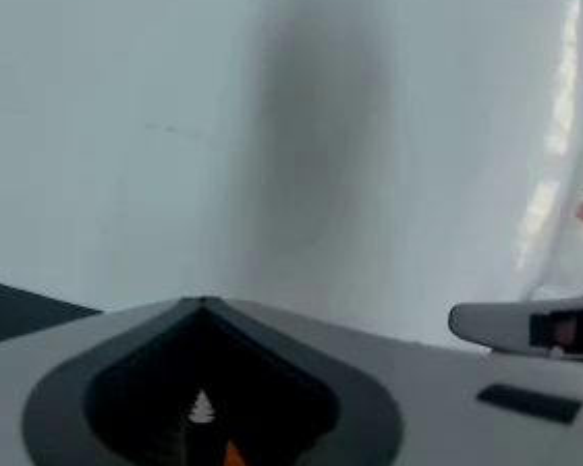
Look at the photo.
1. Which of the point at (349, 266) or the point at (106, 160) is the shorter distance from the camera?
point at (106, 160)
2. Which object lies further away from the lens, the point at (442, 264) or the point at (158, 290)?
point at (442, 264)
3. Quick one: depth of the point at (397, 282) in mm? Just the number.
723
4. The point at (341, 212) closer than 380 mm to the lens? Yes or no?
no
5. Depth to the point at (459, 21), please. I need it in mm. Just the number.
540
